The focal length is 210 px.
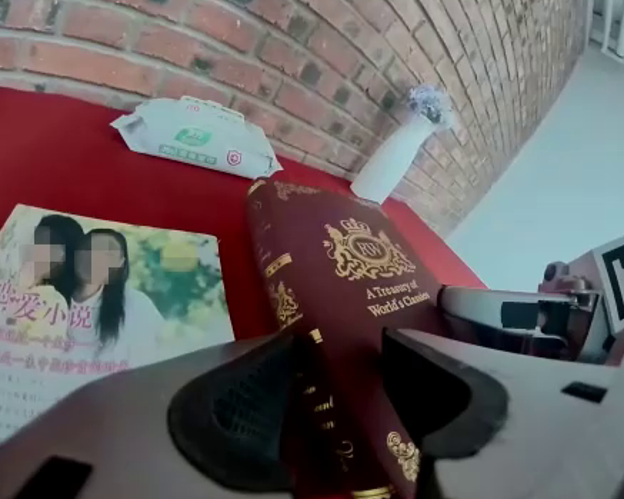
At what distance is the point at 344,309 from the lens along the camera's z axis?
0.112m

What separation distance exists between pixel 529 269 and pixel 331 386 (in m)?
1.673

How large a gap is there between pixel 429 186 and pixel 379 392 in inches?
34.74

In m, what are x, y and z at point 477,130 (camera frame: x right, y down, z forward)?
(0.662, -0.471, 0.637)

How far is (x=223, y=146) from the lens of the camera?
22.7 centimetres

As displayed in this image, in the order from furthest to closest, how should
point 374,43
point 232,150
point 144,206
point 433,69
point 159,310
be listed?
point 433,69, point 374,43, point 232,150, point 144,206, point 159,310

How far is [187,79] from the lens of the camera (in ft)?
0.822

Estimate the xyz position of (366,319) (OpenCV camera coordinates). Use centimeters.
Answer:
(2.9, 3.9, 11.3)

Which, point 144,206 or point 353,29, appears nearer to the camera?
point 144,206

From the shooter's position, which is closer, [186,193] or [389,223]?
[389,223]

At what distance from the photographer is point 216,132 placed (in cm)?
21.9

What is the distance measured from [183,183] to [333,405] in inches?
9.06

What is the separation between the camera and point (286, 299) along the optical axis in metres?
0.112

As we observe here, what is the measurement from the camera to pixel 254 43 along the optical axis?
24.6 centimetres

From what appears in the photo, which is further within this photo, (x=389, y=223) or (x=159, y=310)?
(x=389, y=223)

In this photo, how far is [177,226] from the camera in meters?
0.167

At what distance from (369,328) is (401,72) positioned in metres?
0.536

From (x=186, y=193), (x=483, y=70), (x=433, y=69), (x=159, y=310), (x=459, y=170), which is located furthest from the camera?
(x=459, y=170)

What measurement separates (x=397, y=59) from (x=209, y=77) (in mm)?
384

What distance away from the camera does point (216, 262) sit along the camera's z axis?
14.4cm

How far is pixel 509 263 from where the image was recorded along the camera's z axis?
111.3 cm

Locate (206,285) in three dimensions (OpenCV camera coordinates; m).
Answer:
(-0.065, 0.023, 0.128)

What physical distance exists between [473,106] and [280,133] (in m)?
0.685
